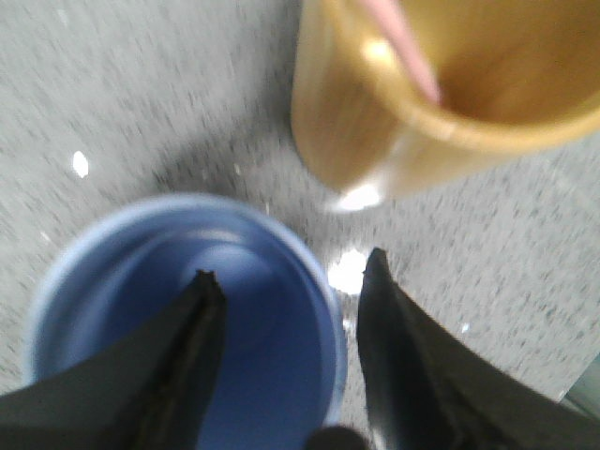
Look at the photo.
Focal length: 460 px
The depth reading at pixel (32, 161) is 8 in.
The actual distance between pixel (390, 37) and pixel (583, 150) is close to 6 in.
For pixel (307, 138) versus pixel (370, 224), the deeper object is pixel (370, 224).
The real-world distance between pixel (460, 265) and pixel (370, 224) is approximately 2 in.
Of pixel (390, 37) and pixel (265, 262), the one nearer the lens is pixel (390, 37).
